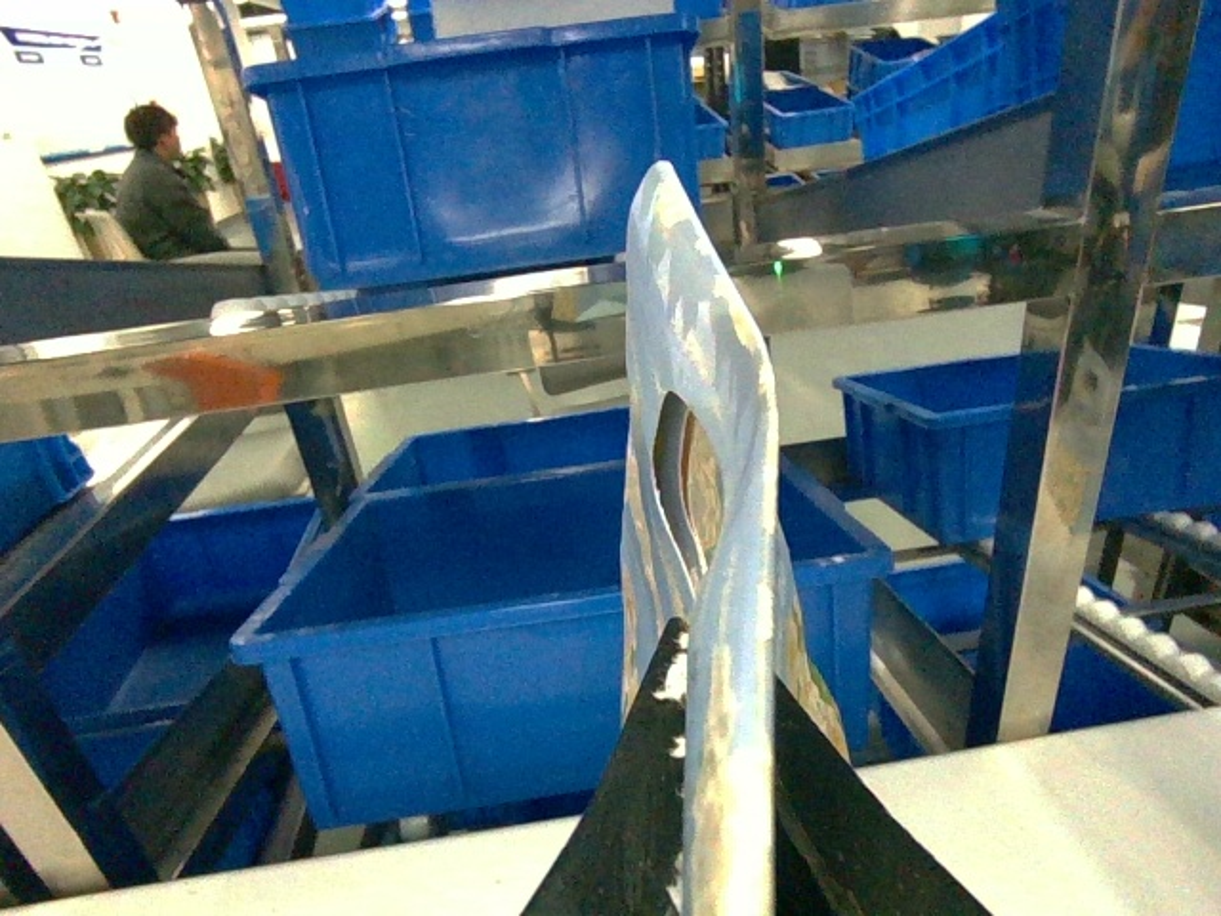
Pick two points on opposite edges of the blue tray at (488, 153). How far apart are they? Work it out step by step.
Real span ≈ 31.8 cm
Edges: (288, 176), (692, 130)
Span in the image = √((692 - 288)² + (176 - 130)²) = 407 px
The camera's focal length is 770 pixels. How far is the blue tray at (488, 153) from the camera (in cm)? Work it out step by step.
Distance = focal length · real span / span in the image = 770 · 31.8 / 407 = 60.2 cm
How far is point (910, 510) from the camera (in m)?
1.01
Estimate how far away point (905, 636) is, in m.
0.70
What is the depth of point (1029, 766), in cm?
50.2
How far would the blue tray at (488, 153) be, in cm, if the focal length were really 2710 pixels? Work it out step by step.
Distance = focal length · real span / span in the image = 2710 · 31.8 / 407 = 211.7 cm
